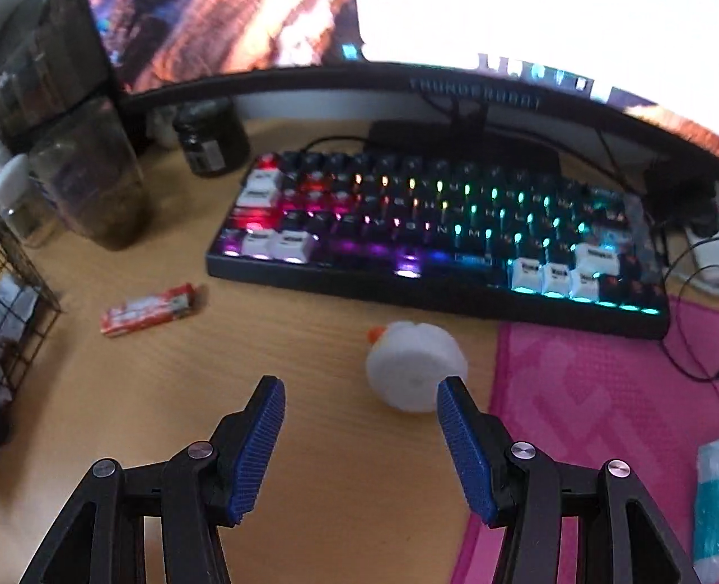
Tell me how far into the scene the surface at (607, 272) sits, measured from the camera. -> 16.7 cm.
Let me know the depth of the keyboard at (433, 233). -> 19.5 cm.
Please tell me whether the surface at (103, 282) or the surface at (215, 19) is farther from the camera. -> The surface at (103, 282).
